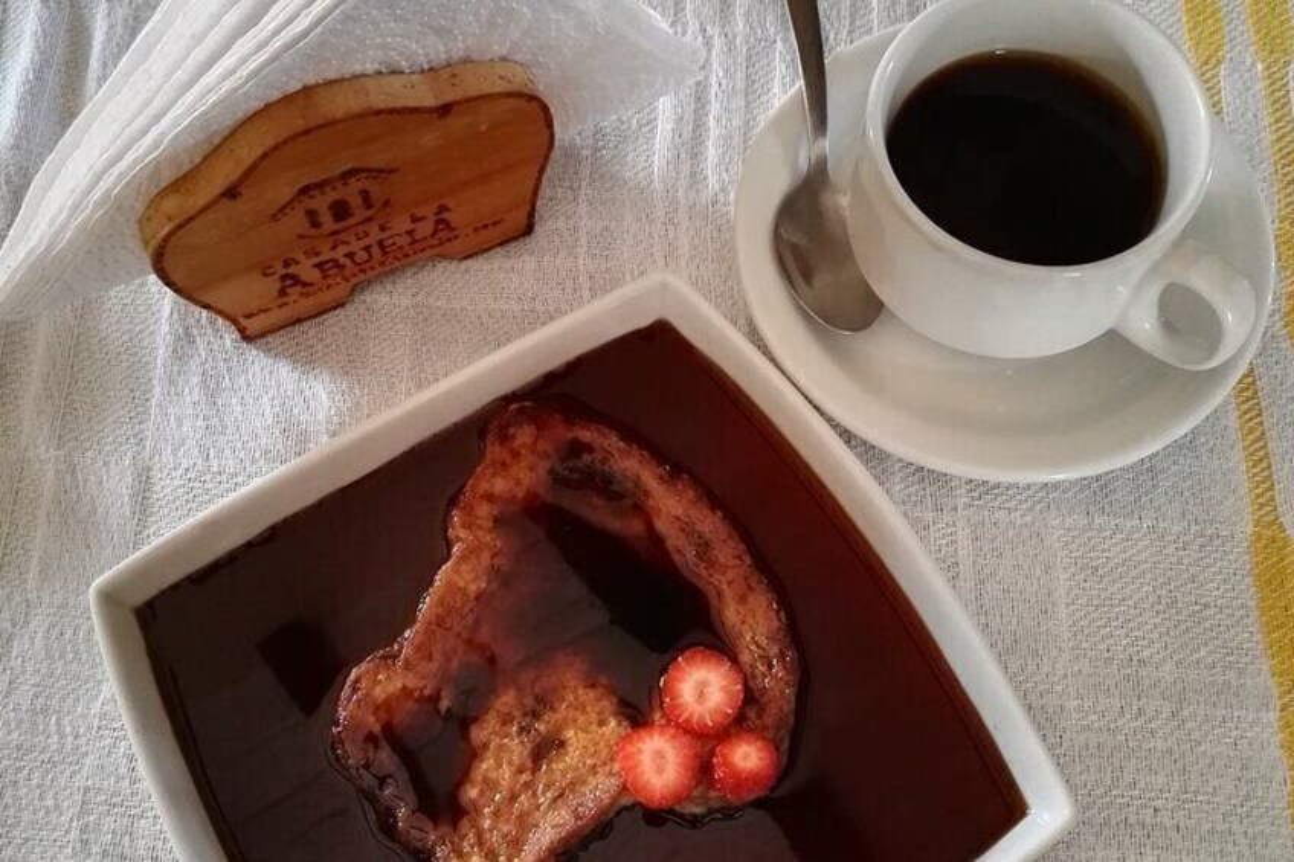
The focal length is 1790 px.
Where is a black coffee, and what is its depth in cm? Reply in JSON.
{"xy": [1030, 159], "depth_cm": 48.4}
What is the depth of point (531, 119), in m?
0.487
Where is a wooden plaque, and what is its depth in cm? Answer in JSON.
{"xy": [350, 189], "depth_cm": 47.9}
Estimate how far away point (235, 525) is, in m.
0.483
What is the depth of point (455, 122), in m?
0.474
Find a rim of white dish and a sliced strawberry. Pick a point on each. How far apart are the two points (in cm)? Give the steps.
Rim of white dish: pixel (487, 388), depth ≈ 49.8 cm
Sliced strawberry: pixel (659, 765), depth ≈ 47.3 cm
Difference in the image plane ≈ 11.1 cm
Depth difference = 49.8 - 47.3 = 2.5 cm
Total distance = √(difference in the image plane² + depth difference²) = √(11.1² + 2.5²) = 11.4 cm
